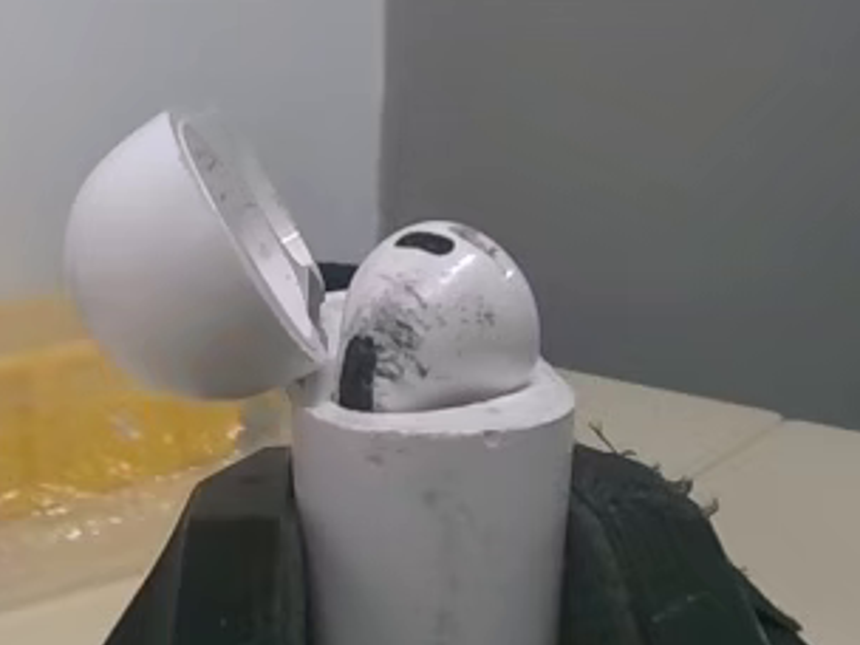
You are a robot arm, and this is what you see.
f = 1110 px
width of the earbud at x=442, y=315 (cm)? 1.3 centimetres
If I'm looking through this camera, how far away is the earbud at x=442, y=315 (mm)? 74 millimetres
